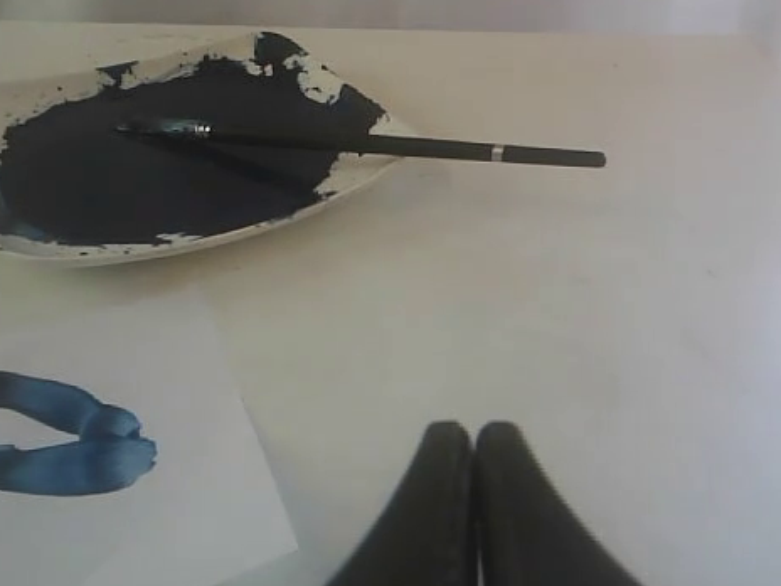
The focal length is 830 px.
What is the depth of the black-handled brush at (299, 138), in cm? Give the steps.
Physical size ≈ 31.5 cm
Endpoints: (118, 125), (605, 162)
Size in pixels = √((605 - 118)² + (162 - 125)²) = 488 px
Distance = focal length · physical size / size in pixels = 830 · 31.5 / 488 = 53.6 cm
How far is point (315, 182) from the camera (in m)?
0.489
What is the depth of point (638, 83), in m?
0.651
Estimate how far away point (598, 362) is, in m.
0.381
